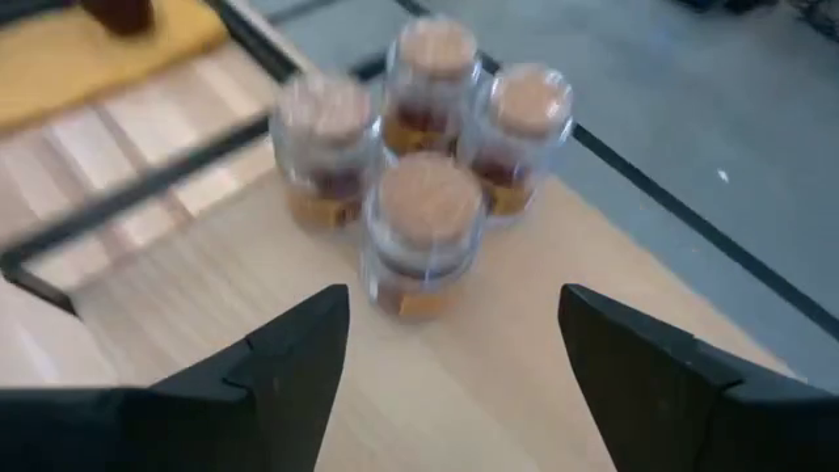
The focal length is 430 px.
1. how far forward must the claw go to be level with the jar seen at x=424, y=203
about 0.028 metres
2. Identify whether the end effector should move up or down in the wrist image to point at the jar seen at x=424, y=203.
up
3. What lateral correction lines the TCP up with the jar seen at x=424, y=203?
left: 0.009 metres
